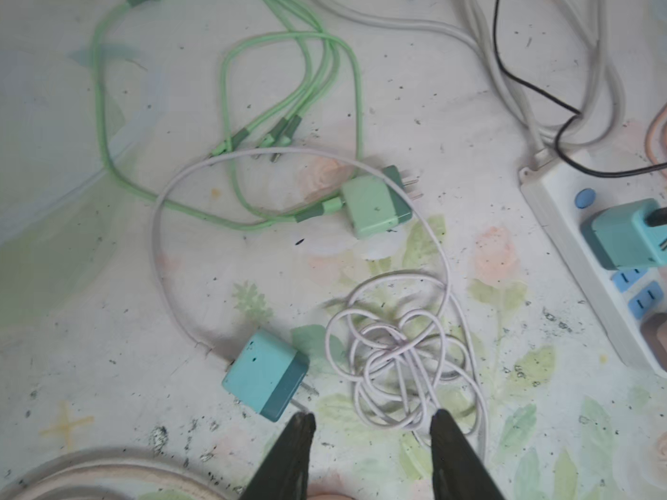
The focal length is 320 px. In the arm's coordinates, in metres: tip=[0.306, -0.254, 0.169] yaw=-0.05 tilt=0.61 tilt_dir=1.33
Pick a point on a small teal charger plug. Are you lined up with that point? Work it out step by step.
Small teal charger plug: pixel (265, 377)
Where the gripper would land, going straight down: (342, 347)
Offset right in the image ≈ -0.052 m
Offset up in the image ≈ -0.014 m
Image right, in the arm's axes = (cos(yaw), sin(yaw)) = (cos(-0.05), sin(-0.05)) = (0.999, -0.050)
Image up, in the arm's axes = (-sin(yaw), cos(yaw)) = (0.050, 0.999)
Move = offset right × image right + offset up × image up = -0.052 × (0.999, -0.050) + (-0.014) × (0.050, 0.999) = (-0.053, -0.011) m
New position = tip + move = (0.306, -0.254) + (-0.053, -0.011) = (0.253, -0.265) m
Distance to move = √((-0.053)² + (-0.011)²) = 0.054 m
Lined up (within 0.02 m)? 0.054 ≥ 0.02, so no
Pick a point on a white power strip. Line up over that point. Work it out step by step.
White power strip: pixel (626, 296)
Where the gripper would land, going straight down: (342, 347)
Offset right in the image ≈ 0.225 m
Offset up in the image ≈ 0.036 m
Image right, in the arm's axes = (cos(yaw), sin(yaw)) = (cos(-0.05), sin(-0.05)) = (0.999, -0.050)
Image up, in the arm's axes = (-sin(yaw), cos(yaw)) = (0.050, 0.999)
Move = offset right × image right + offset up × image up = 0.225 × (0.999, -0.050) + 0.036 × (0.050, 0.999) = (0.227, 0.025) m
New position = tip + move = (0.306, -0.254) + (0.227, 0.025) = (0.533, -0.229) m
Distance to move = √(0.227² + 0.025²) = 0.228 m
Lined up already (within 0.02 m)? 0.228 ≥ 0.02, so no
